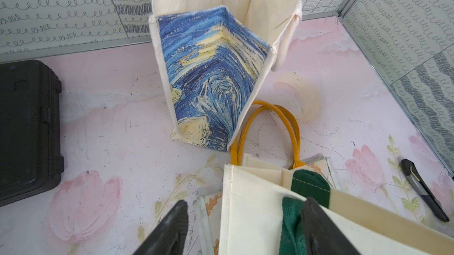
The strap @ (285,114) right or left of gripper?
Right
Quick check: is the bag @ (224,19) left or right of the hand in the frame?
Left
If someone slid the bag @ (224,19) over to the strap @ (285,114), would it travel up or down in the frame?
Down
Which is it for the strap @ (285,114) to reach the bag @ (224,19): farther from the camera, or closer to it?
Closer
